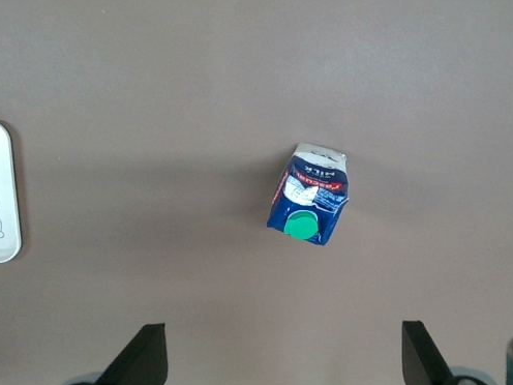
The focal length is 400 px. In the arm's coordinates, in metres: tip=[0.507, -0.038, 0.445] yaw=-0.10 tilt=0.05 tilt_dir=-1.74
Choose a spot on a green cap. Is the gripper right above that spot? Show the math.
Green cap: pixel (302, 221)
Where the gripper would land: (298, 200)
Error right in the picture ~ 0.004 m
Error up in the picture ~ -0.023 m
Picture right, in the arm's axes = (cos(yaw), sin(yaw)) = (cos(-0.10), sin(-0.10)) = (0.995, -0.100)
Picture up, in the arm's axes = (-sin(yaw), cos(yaw)) = (0.100, 0.995)
Move = error right * picture right + error up * picture up = 0.004 * (0.995, -0.100) + (-0.023) * (0.100, 0.995) = (0.002, -0.023) m
Goal = tip + move = (0.507, -0.038) + (0.002, -0.023) = (0.509, -0.061) m
Length of the move = sqrt(0.002**2 + (-0.023)**2) = 0.023 m
Lined up (within 0.02 m)? 0.023 >= 0.02, so no
